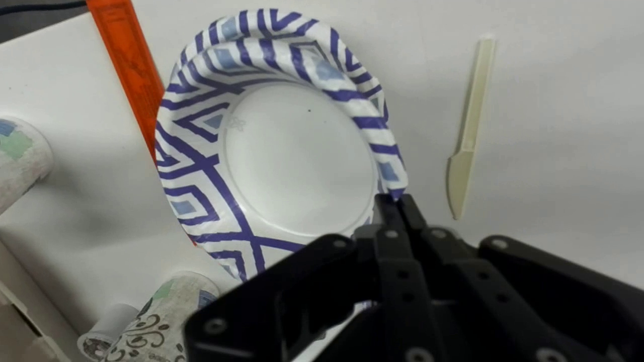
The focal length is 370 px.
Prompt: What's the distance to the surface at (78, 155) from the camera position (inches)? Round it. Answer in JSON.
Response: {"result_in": 13}

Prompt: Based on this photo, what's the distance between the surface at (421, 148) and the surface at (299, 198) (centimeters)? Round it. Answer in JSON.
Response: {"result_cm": 12}

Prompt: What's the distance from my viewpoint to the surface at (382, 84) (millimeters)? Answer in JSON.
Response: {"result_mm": 269}

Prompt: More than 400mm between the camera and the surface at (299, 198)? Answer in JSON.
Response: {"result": false}

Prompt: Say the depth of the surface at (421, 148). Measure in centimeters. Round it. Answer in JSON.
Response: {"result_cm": 29}

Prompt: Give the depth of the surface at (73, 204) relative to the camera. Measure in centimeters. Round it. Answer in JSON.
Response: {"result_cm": 35}

